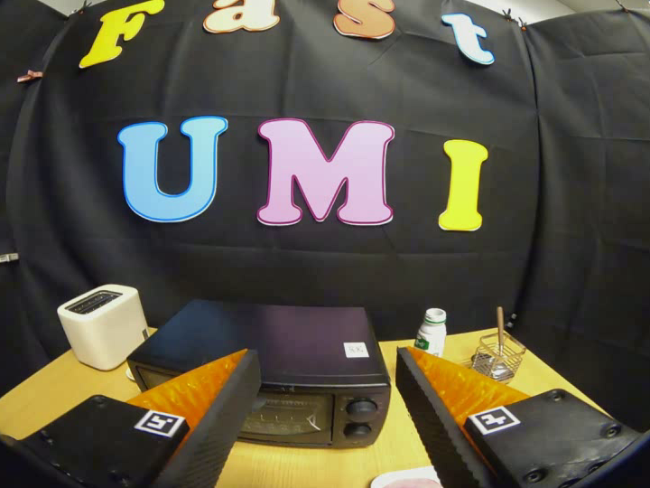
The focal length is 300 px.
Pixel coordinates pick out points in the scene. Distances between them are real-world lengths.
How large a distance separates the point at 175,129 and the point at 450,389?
0.849 meters

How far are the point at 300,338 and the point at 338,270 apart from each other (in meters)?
0.427

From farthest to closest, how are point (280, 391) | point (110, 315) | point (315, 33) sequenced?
1. point (315, 33)
2. point (110, 315)
3. point (280, 391)

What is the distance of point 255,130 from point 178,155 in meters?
0.225

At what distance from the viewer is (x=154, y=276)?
737 millimetres

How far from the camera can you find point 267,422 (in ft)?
1.006

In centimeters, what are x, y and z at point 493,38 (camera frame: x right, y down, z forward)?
(66.3, -91.6, 73.6)

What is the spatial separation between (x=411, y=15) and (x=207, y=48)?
2.291 ft

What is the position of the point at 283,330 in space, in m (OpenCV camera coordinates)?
(-0.060, 0.143, 0.410)

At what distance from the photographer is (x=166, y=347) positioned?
0.329 metres

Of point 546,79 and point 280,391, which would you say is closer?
point 280,391

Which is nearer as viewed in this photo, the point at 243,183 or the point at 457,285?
the point at 243,183

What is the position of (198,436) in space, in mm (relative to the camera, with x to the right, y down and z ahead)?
(-40, 70, 67)

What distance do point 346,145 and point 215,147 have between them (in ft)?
1.147

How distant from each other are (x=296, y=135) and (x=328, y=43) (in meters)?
0.360

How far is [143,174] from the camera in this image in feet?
2.242

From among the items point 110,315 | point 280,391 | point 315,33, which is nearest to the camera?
point 280,391

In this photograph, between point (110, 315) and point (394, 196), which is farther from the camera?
point (394, 196)

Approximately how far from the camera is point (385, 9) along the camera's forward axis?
67.5cm

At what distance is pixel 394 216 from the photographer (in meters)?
0.799

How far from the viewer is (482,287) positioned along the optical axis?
2.899 feet

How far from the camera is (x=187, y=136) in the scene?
68.5cm

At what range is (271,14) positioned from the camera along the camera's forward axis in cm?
63.8
